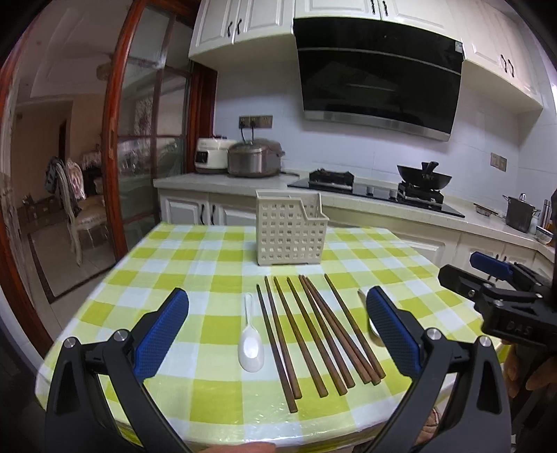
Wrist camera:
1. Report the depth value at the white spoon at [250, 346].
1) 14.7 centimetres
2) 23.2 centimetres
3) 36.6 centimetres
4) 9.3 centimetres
2
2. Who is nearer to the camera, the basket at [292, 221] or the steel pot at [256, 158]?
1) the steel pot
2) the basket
2
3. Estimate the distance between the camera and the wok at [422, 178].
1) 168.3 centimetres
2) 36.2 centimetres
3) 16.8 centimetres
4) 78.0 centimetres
4
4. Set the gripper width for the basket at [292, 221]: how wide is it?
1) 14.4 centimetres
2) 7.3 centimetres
1
